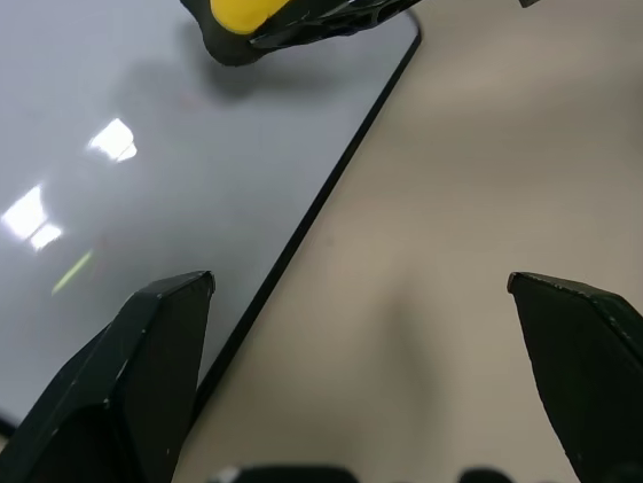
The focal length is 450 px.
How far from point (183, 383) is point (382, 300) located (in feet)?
0.342

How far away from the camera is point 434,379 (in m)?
0.155

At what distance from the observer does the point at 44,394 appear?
0.061 meters

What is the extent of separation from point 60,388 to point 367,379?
0.368 ft

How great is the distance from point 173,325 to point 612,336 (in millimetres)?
71

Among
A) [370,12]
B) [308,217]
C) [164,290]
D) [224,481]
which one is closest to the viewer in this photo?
[224,481]

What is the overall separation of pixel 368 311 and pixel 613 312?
10.6 centimetres

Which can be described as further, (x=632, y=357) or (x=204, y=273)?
(x=204, y=273)

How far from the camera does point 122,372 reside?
0.199 feet

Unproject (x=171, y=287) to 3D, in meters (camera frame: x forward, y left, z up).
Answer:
(0.084, 0.028, -0.009)

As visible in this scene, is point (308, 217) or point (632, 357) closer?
point (632, 357)

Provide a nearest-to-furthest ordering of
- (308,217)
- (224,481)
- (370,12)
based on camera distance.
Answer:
(224,481)
(370,12)
(308,217)

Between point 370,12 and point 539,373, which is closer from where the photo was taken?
point 539,373

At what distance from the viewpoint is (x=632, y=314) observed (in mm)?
72

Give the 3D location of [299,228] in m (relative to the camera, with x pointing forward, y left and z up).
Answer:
(0.189, 0.009, 0.005)

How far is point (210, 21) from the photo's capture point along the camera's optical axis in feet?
0.449

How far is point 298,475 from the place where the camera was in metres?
0.055

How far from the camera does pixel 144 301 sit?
0.076m

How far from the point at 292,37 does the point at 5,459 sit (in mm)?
126

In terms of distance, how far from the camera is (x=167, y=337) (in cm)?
7.4

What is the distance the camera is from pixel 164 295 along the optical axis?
77 mm

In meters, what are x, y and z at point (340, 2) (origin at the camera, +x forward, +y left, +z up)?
(0.128, -0.006, 0.067)

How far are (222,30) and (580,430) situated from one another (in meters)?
0.136
